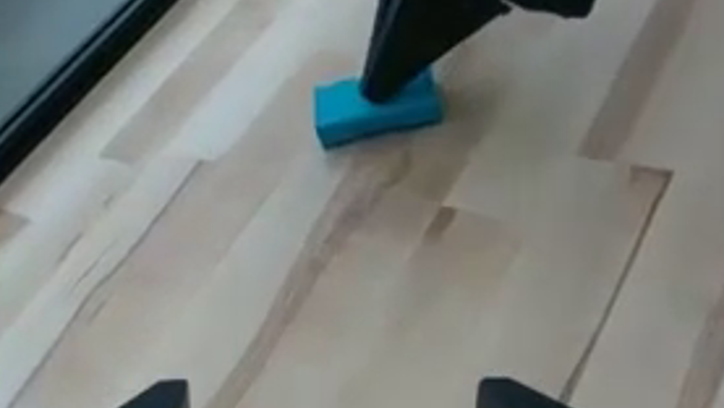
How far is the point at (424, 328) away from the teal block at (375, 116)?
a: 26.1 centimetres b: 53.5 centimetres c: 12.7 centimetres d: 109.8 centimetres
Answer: c
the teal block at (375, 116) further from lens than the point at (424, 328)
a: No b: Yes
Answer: b
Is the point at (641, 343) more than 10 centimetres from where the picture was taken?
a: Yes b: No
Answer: a
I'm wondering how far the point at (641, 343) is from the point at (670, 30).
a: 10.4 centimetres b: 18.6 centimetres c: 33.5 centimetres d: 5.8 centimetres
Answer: b
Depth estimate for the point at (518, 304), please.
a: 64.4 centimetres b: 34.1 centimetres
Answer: b
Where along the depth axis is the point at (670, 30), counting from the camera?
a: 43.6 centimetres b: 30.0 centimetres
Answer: a
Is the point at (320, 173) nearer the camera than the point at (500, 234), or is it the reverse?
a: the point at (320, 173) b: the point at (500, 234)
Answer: b
